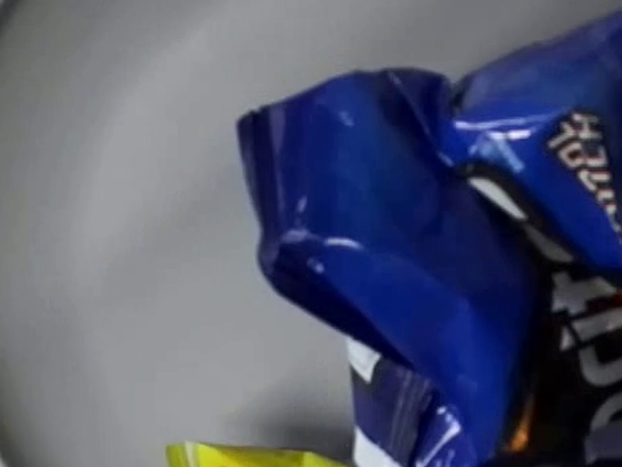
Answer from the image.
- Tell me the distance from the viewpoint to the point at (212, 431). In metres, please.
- About 0.300 m.
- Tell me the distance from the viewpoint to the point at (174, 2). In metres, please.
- About 0.245 m.
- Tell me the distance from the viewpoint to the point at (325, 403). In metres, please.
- About 0.288 m.
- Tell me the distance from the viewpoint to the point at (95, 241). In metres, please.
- About 0.279 m.
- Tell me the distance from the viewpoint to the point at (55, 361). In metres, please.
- About 0.295 m.
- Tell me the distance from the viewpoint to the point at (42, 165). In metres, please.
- About 0.269 m.
